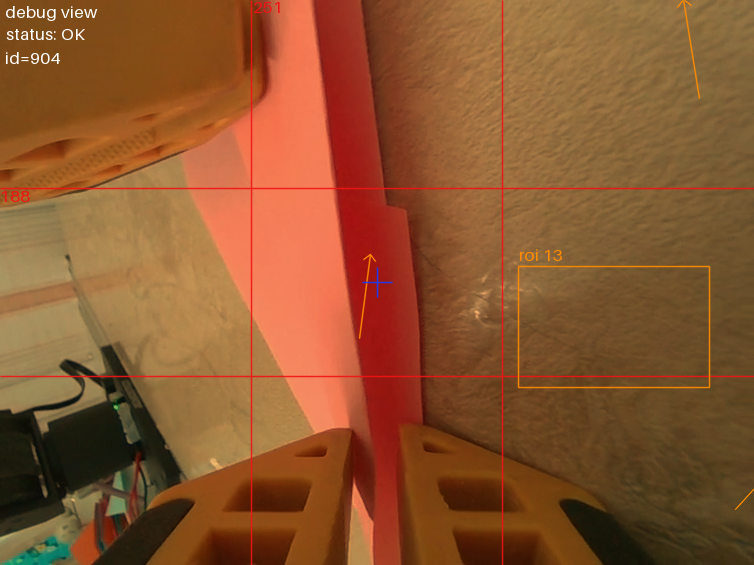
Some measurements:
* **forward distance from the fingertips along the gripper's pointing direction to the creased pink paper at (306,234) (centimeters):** 2
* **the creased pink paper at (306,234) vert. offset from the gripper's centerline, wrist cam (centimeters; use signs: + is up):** 4
